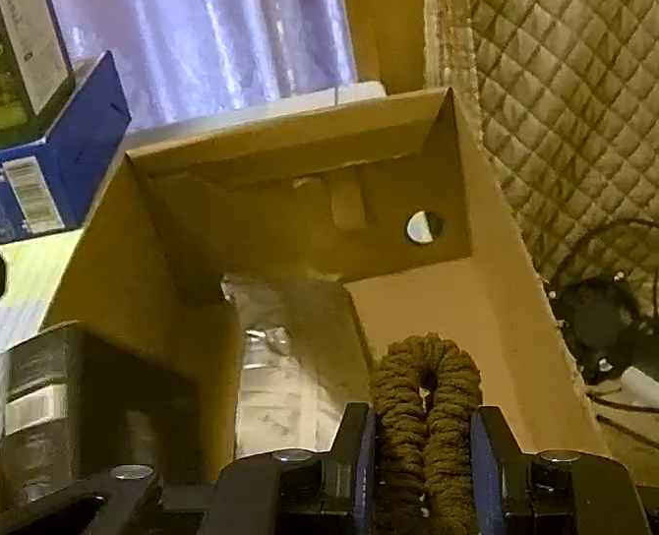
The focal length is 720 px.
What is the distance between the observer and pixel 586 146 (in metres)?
0.74

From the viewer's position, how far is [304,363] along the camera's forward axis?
0.38m

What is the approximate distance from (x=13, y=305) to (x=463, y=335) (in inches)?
14.60

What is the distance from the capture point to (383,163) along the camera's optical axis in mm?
455

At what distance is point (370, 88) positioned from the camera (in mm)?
769

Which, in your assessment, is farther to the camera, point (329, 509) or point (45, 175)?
point (45, 175)

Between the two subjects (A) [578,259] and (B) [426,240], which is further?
(A) [578,259]

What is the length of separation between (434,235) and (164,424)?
254 millimetres

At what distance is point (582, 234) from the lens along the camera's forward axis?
79.3 cm

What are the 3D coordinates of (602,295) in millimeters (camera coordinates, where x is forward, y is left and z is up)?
(800, -309, -33)

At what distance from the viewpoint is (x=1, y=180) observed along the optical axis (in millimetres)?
618

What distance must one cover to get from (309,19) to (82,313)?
1302mm

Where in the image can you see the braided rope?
(424, 453)

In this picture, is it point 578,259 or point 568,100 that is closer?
point 568,100

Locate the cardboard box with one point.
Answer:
[512, 247]

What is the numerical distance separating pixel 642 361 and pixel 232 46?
114.5 cm

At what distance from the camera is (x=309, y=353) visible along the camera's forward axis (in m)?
0.39

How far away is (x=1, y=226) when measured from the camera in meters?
0.65

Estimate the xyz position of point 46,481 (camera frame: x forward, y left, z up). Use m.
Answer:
(0.236, 0.099, -0.074)
